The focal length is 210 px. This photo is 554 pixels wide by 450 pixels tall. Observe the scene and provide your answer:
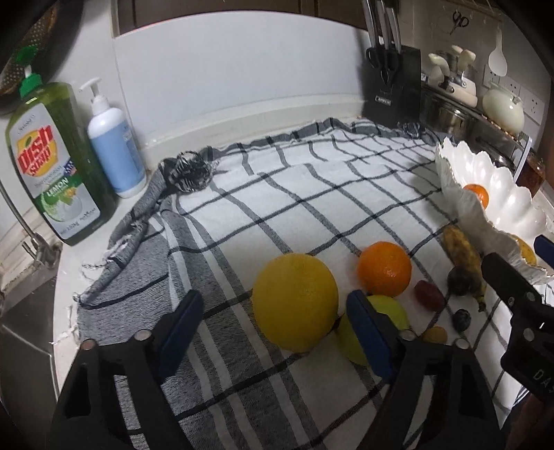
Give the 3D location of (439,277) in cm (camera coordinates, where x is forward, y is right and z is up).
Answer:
(16.1, 16.2, -4.1)

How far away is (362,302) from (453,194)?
0.20 m

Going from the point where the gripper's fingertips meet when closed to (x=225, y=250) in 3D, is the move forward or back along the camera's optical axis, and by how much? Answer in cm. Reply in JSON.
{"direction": "forward", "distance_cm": 6.2}

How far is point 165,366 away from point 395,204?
26.8cm

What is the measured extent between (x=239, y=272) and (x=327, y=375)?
0.354 ft

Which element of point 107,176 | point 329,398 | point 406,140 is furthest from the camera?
point 406,140

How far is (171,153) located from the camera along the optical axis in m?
0.31

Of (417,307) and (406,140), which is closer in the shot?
(417,307)

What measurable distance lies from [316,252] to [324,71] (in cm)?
40.4

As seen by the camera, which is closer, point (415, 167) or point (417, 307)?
point (417, 307)

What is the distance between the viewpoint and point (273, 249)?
7.57 inches

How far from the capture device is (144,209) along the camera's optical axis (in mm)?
205

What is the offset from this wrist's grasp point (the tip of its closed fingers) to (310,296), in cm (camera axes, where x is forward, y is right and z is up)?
(-2.1, 1.9, 0.2)

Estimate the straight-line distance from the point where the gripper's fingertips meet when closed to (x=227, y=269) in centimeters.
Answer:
6.4

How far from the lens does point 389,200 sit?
0.23 metres

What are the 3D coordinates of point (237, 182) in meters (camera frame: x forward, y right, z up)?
(0.258, -0.046, 0.066)

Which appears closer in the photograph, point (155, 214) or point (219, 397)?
point (219, 397)

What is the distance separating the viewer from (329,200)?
235 mm

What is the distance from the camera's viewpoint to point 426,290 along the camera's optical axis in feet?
0.46

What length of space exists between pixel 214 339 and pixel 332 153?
0.969 ft

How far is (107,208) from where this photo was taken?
0.744ft

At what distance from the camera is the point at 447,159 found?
0.18 m

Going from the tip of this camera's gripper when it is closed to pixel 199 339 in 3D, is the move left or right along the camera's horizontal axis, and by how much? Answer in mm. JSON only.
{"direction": "left", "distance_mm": 55}

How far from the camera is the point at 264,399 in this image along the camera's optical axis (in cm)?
10.9

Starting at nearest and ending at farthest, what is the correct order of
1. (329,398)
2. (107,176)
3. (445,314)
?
(329,398)
(445,314)
(107,176)

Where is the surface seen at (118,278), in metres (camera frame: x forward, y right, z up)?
(0.171, -0.158, -0.044)

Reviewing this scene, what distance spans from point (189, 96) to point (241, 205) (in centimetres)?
22.1
